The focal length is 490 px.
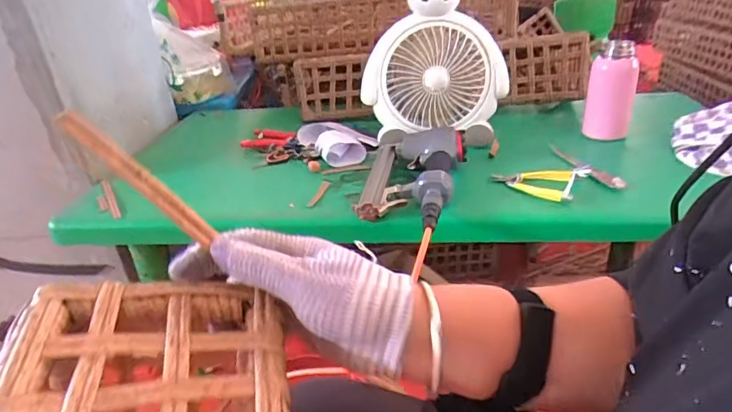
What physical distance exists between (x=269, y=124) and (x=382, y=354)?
0.91m

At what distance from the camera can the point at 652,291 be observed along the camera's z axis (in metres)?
0.27

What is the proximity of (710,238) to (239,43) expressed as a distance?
1.29 m

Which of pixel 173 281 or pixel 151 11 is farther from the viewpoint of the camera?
pixel 151 11

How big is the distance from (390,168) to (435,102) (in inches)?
5.71

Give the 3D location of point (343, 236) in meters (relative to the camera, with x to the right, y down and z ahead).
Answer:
(-0.034, 0.045, 0.718)

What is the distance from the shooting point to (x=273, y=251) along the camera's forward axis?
0.29 meters

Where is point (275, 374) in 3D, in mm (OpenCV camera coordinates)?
(-47, 88, 252)

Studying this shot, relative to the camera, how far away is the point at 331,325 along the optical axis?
266 millimetres

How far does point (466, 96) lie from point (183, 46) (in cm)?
76.8

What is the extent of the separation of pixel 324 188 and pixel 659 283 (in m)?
0.60

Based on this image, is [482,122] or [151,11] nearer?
[482,122]

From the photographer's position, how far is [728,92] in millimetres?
1005

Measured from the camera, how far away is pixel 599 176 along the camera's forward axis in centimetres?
72.2

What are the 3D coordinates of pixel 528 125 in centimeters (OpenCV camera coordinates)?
(31.9, -15.8, 95.2)

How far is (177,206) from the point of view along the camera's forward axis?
283mm

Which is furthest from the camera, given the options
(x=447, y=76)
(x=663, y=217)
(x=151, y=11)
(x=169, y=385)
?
(x=151, y=11)

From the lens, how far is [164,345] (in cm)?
25.3

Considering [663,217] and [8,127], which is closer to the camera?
[663,217]

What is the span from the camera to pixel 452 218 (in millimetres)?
689

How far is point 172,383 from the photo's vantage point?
9.25 inches

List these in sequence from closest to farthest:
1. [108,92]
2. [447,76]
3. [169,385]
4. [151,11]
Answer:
[169,385]
[447,76]
[108,92]
[151,11]

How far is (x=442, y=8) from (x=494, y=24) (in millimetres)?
432
